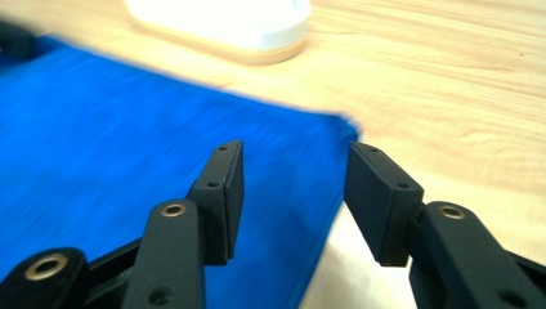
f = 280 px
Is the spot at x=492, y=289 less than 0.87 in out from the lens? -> No
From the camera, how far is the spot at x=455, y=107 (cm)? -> Roughly 17.3 cm
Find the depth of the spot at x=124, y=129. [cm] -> Roughly 17.6 cm
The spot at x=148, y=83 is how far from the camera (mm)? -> Roughly 201 mm
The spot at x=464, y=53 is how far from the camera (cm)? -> Roughly 20.5 cm
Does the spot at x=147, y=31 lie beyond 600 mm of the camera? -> No
